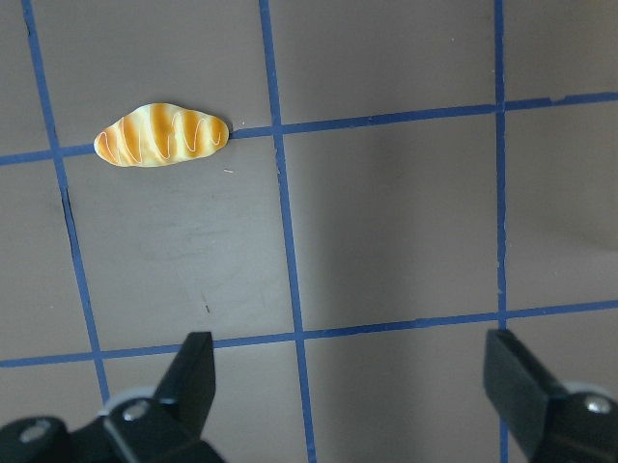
* **the surface at <147, 433> distance from viewpoint:** 9.0 cm
* **range delta the surface at <273, 178> minus the surface at <114, 425>:** 39.3 cm
* **shallower of the surface at <424, 129> and the surface at <166, 391>:** the surface at <166, 391>
* **the surface at <375, 366> observed depth:** 53.2 cm
* **the surface at <207, 367> camera range:** 13.4 cm
* **direct distance the surface at <273, 178>–the surface at <375, 366>:** 24.8 cm
